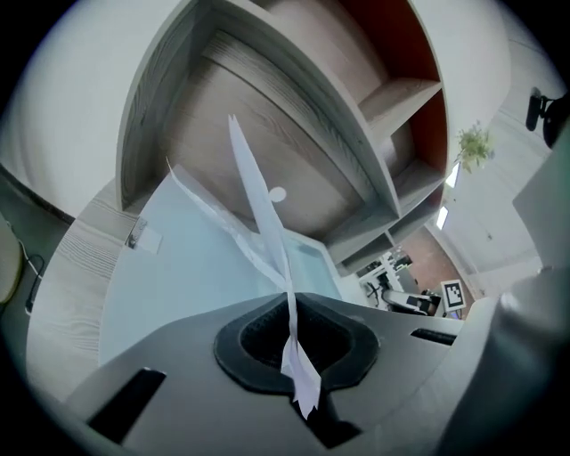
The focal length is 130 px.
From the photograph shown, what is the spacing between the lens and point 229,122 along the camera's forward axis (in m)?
0.210

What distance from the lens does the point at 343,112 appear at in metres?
0.157

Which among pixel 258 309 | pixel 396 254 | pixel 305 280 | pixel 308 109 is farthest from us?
pixel 396 254

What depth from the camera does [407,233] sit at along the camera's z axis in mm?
507

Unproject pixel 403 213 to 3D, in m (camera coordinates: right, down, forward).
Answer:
(0.372, -0.047, 0.355)

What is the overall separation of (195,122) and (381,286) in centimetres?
357.8

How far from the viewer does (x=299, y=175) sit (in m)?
0.336

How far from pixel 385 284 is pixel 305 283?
9.840 ft

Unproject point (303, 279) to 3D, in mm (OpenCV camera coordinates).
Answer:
(49, 159, 400)

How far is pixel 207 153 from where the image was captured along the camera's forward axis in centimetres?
24.3

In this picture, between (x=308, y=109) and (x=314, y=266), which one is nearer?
(x=308, y=109)

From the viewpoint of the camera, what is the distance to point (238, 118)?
20.9cm

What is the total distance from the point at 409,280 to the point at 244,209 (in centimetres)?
256.4

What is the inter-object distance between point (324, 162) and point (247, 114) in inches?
8.33

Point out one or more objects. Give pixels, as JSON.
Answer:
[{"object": "pale blue folder", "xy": [178, 286]}]

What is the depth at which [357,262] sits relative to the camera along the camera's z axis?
0.656m

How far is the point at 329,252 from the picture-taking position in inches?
20.80

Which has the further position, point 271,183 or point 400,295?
point 271,183
